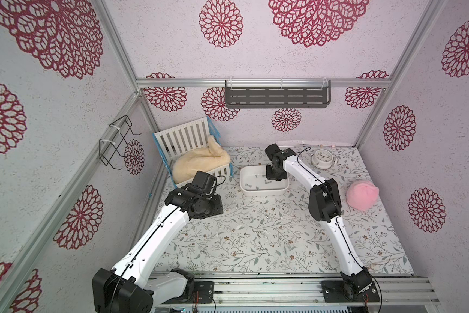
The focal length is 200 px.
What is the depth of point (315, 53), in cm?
87.1
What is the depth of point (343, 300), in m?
0.736
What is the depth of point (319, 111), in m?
1.119
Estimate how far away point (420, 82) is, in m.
0.810
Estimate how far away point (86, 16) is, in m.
0.685
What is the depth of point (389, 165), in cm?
99.9
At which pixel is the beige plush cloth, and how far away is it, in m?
(188, 163), 1.036 m
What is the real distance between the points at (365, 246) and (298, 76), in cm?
81.5
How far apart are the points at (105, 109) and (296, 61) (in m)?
0.806
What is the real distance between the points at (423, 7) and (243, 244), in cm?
114.2
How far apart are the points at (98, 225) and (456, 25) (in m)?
1.416
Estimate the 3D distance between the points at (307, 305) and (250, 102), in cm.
85.4
